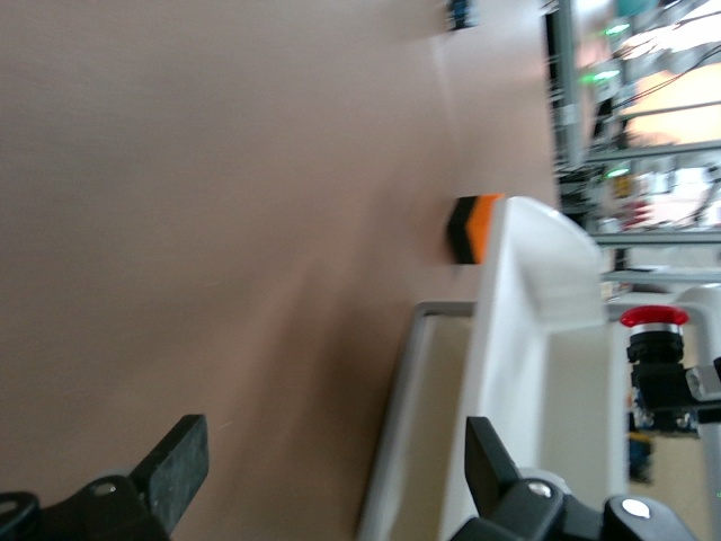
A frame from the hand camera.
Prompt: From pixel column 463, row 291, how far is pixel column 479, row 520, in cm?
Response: Roughly 60.9 centimeters in a straight line.

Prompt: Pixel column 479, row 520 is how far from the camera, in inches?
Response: Approximately 3.4 inches.

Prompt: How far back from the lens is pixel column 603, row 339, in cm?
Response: It's about 43.4 centimeters away.

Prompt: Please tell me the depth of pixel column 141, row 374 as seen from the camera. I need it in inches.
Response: Around 9.6 inches.

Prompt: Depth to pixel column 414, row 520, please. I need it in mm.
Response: I'd say 440 millimeters.

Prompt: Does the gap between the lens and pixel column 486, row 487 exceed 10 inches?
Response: no

